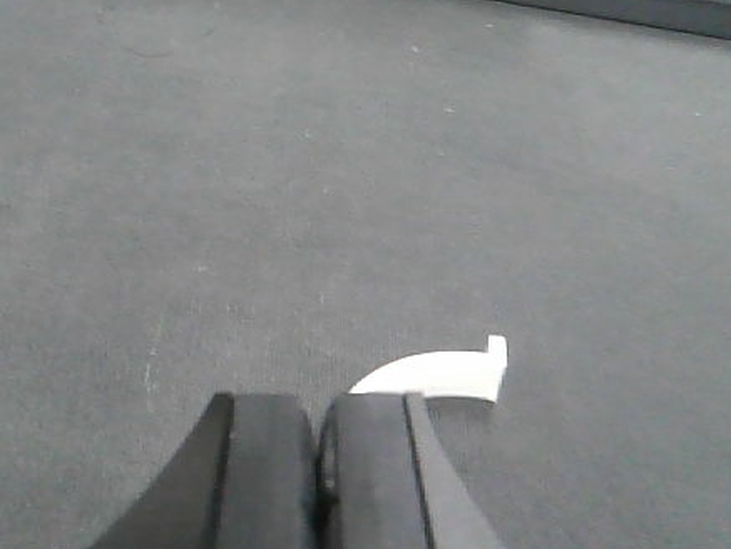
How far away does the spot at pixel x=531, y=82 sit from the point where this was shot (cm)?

The depth is 78.4 centimetres.

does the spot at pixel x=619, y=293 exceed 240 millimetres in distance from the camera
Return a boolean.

true

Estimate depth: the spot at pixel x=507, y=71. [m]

Approximately 0.795 metres.

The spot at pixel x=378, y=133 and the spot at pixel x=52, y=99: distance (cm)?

Looks like 25.2 centimetres.

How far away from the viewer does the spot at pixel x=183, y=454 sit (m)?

About 0.097 metres from the camera.

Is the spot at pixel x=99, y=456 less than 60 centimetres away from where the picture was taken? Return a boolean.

true

